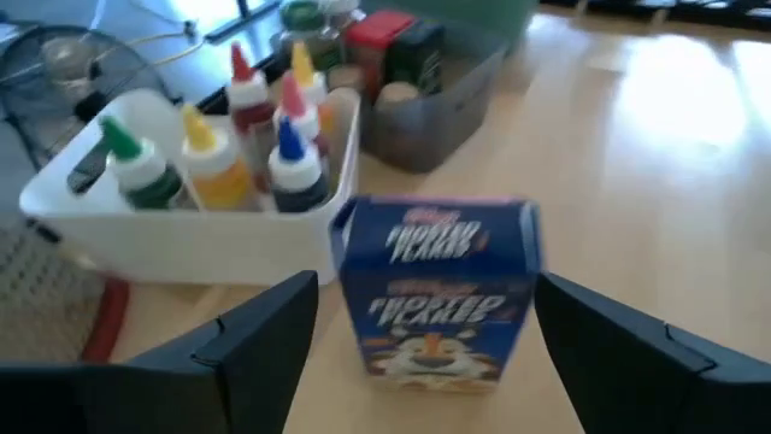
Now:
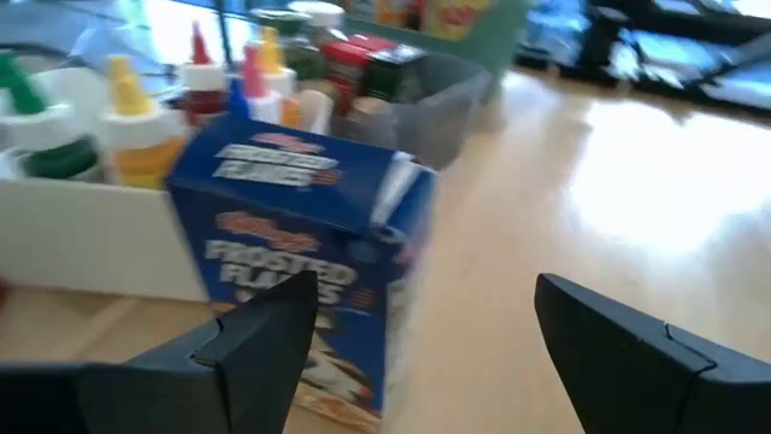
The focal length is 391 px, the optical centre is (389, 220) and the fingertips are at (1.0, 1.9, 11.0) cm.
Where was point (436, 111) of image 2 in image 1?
[458, 95]
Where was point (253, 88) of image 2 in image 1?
[295, 104]
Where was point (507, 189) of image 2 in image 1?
[534, 152]
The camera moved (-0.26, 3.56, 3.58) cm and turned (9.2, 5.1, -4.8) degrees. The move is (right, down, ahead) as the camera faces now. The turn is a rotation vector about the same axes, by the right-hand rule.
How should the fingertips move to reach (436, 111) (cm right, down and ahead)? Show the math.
In image 1: (458, 95)
Lens distortion: small
Without the rotation = (458, 95) rotated by (-9.2, -5.1, 4.8) degrees = (428, 167)
Disparity in y = 167 - 111 = 56 px
Pixels from centre = 167 - 220 = -53 px
Depth = (focal length * move down - pixels from centre * move ahead) / disparity = (391 * 3.56 - (-53) * 3.58) / 56 = (1391.96 - (-189.74)) / 56 = 1581.7 / 56 = 28.2 cm
Right of the camera = (x - centre x) * depth / focal length = (436 - 389) * 28.2 / 391 = 3.4 cm
Down from the camera = (y - centre y) * depth / focal length = (111 - 220) * 28.2 / 391 = -7.9 cm
From the fingertips = (right, down, depth) - fingertips = (3.4, -7.9, 28.2) - (1.0, 1.9, 11.0) = (2.4, -9.8, 17.2) cm
Is that point where the fingertips would close? no
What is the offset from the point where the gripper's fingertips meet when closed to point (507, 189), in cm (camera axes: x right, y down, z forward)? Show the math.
In image 1: (534, 152)
Lens distortion: small
Without the rotation = (534, 152) rotated by (-9.2, -5.1, 4.8) degrees = (496, 227)
Disparity in y = 227 - 189 = 38 px
Pixels from centre = 227 - 220 = 7 px
Depth = (focal length * move down - pixels from centre * move ahead) / disparity = (391 * 3.56 - 7 * 3.58) / 38 = (1391.96 - 25.06) / 38 = 1366.9 / 38 = 36.0 cm
Right of the camera = (x - centre x) * depth / focal length = (507 - 389) * 36.0 / 391 = 10.9 cm
Down from the camera = (y - centre y) * depth / focal length = (189 - 220) * 36.0 / 391 = -2.9 cm
From the fingertips = (right, down, depth) - fingertips = (10.9, -2.9, 36.0) - (1.0, 1.9, 11.0) = (9.9, -4.8, 25.0) cm
Is that point where the fingertips would close? no
